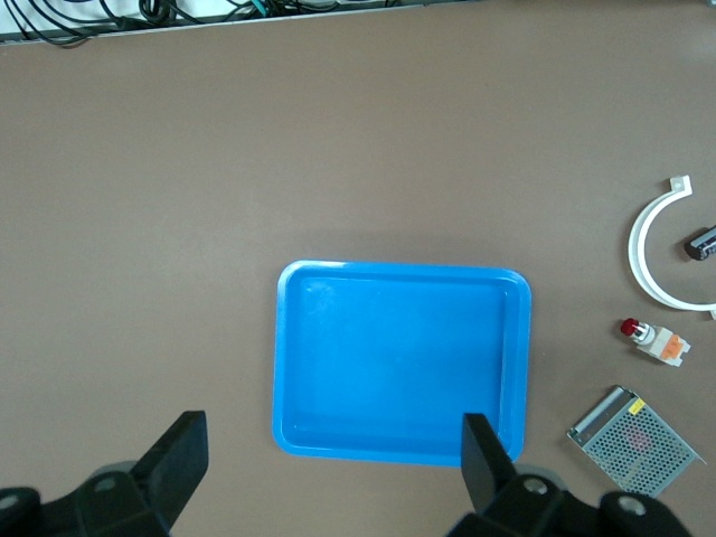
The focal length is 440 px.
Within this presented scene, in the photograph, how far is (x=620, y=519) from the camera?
9.1 centimetres

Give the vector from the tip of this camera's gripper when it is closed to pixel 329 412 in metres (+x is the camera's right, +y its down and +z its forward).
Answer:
(-0.034, 0.132, 0.441)

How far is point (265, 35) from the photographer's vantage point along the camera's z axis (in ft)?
2.004

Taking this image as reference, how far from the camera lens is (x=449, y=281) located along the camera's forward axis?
591 millimetres

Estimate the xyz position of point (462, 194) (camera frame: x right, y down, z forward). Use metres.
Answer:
(0.139, -0.109, 0.598)

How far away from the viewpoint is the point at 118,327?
2.039 feet

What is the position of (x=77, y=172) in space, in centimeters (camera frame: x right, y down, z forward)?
(-41.2, -14.6, 62.4)

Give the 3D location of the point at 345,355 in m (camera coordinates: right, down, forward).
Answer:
(-0.023, 0.114, 0.604)

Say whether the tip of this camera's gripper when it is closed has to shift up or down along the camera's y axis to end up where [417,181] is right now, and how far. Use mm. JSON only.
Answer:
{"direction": "up", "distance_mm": 189}

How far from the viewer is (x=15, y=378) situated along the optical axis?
629mm

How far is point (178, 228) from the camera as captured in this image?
61.7 centimetres

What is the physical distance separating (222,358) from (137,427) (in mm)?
162

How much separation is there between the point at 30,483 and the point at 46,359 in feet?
0.597

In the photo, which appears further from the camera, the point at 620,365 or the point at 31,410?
the point at 31,410

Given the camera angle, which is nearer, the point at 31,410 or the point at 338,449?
the point at 338,449

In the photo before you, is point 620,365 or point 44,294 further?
point 44,294

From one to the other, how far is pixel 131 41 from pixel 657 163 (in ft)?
2.488

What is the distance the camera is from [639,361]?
586mm

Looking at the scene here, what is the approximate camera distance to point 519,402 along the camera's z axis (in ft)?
1.871

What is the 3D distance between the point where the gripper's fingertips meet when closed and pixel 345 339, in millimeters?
441

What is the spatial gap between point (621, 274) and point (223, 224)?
1.823 ft

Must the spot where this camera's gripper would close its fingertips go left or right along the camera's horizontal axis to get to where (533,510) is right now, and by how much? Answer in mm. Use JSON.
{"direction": "right", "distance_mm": 48}

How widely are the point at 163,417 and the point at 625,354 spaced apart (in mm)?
652

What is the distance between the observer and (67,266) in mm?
625

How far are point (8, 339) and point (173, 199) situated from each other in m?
0.321
